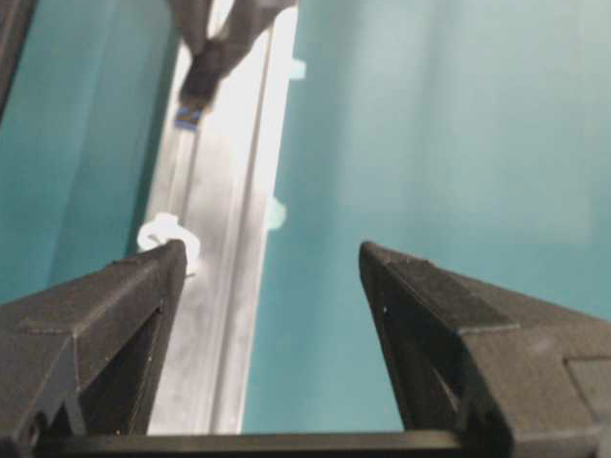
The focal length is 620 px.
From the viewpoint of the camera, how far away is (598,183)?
0.379 m

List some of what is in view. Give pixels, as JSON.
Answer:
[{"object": "ring", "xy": [163, 233]}, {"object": "plug", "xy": [188, 119]}]

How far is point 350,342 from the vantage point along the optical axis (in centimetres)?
32.1

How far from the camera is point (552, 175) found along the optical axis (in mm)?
375

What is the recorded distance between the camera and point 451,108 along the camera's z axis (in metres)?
0.376

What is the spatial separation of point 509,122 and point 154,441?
351mm

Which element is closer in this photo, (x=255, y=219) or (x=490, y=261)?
(x=255, y=219)

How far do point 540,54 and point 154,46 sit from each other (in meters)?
0.245

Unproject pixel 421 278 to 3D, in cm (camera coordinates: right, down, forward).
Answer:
(2.1, 0.9, 11.4)

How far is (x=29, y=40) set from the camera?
33.9 centimetres

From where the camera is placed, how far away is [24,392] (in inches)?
2.84

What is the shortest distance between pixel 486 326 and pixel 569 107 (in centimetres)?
35.0

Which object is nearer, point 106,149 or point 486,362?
point 486,362

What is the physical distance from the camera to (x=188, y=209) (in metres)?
0.307

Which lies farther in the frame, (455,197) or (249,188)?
(455,197)

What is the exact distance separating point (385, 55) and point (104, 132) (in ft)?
0.570

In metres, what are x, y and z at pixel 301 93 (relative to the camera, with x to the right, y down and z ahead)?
(-0.003, -0.080, 0.360)

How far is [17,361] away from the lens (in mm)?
78
